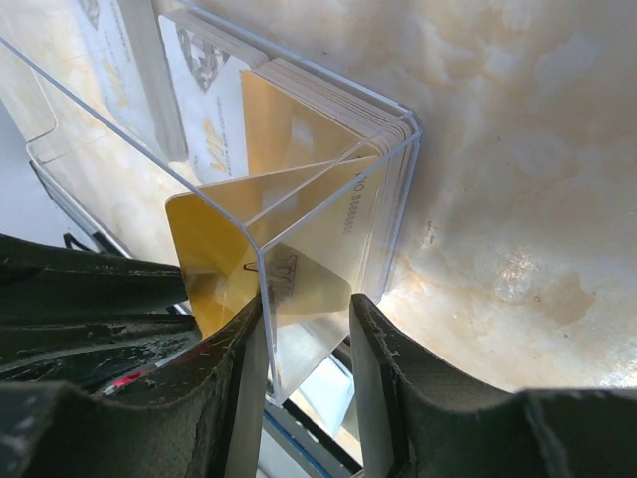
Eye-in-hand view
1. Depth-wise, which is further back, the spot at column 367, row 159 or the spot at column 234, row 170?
I'd go with the spot at column 234, row 170.
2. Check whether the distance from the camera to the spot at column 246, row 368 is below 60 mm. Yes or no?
no
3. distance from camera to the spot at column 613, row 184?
93 mm, roughly.
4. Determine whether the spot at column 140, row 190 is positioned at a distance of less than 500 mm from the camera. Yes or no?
yes
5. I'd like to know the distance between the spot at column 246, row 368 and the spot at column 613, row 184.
They're about 90 mm apart.
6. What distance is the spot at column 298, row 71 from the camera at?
136 mm, roughly.
